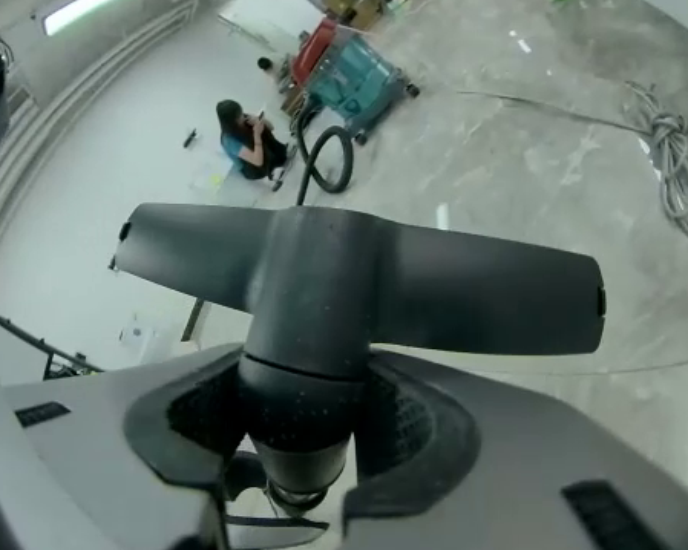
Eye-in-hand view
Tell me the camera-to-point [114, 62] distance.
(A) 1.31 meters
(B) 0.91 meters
(A)
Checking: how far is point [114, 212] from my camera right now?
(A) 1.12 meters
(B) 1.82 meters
(B)
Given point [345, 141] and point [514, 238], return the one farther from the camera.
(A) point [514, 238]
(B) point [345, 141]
(B)
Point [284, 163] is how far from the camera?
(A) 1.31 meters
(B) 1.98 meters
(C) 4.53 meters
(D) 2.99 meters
(B)
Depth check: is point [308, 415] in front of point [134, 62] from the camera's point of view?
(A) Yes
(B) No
(A)
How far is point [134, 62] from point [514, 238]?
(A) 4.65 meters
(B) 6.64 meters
(A)
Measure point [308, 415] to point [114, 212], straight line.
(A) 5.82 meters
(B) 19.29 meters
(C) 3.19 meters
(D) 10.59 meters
(C)
